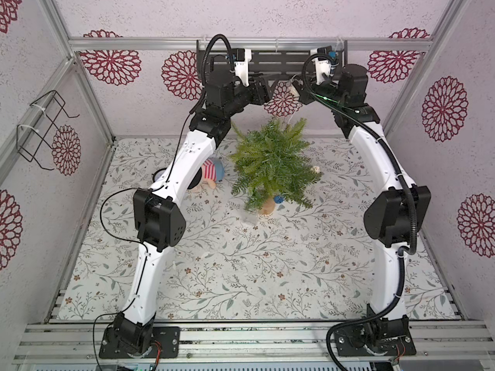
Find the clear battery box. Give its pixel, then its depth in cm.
(245, 216), 96.2 cm
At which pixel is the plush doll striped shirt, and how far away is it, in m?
(213, 169), 1.047 m
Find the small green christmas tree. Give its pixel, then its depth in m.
(271, 162), 0.764 m
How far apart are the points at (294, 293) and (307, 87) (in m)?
0.581
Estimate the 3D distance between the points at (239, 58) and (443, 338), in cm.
91.2
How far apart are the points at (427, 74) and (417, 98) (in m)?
0.090
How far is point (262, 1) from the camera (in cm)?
86.1
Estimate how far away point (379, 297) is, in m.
0.663
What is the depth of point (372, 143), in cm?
63.0
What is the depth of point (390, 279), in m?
0.623
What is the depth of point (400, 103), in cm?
113.1
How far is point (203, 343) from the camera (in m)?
0.772
